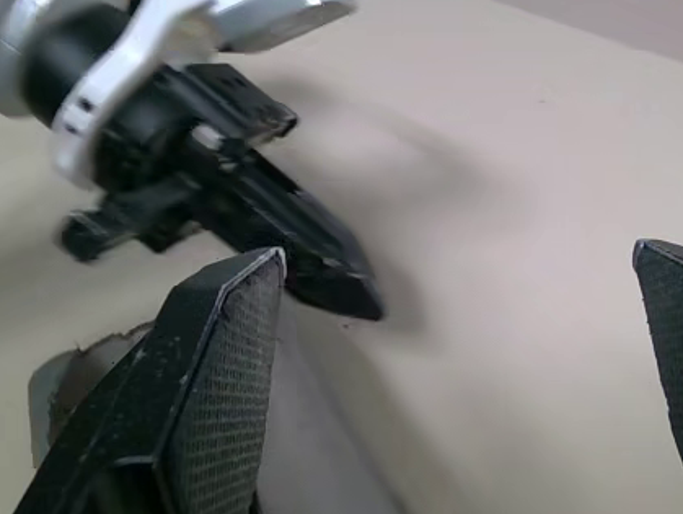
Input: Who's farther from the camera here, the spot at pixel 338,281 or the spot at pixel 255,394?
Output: Looks like the spot at pixel 338,281.
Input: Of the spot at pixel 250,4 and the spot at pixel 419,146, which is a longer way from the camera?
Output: The spot at pixel 419,146 lies farther out.
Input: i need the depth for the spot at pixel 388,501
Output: That's 20.5 cm.
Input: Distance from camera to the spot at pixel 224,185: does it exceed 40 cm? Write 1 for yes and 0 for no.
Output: 0
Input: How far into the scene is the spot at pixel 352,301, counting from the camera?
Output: Approximately 22.8 cm.
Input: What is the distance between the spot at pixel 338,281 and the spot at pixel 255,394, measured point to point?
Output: They're about 13.3 cm apart.
